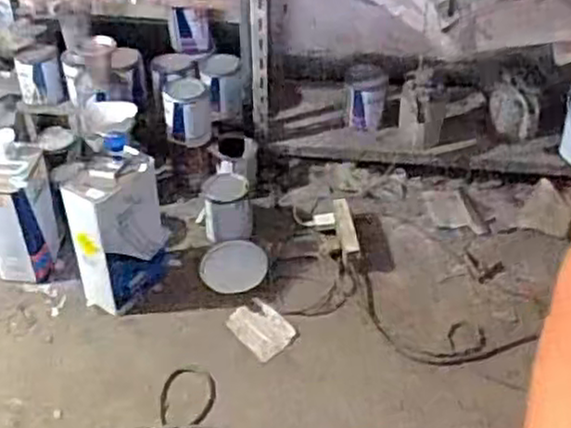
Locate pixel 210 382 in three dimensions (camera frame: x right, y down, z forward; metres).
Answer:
(-0.141, 0.318, 1.389)

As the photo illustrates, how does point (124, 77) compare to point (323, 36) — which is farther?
point (323, 36)

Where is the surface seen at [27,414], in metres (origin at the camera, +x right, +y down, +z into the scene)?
(-0.467, 0.363, 1.328)

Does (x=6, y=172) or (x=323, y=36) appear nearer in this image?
(x=6, y=172)

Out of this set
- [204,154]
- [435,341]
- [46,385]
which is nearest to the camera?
[46,385]

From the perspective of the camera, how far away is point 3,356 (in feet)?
4.75

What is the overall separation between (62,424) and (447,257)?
91.4 cm

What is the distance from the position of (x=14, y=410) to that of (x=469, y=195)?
114.4cm

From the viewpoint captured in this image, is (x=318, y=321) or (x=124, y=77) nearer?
(x=318, y=321)

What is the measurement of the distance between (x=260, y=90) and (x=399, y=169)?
397 mm

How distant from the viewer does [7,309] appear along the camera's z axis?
60.36 inches

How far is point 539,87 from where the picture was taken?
1788mm

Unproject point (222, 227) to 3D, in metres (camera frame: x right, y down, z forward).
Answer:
(-0.137, 0.029, 1.607)

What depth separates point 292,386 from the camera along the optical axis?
1410 mm

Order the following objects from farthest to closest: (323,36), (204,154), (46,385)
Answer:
(323,36) > (204,154) > (46,385)

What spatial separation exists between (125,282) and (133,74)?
1.868ft

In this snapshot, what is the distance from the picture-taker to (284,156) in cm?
183.9

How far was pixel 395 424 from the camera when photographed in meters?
1.35

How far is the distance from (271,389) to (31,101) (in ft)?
3.17

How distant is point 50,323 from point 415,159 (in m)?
0.95

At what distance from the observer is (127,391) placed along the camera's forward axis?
134.6 cm

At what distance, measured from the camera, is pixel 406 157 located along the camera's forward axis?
1.84 meters

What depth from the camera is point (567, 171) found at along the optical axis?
1836mm
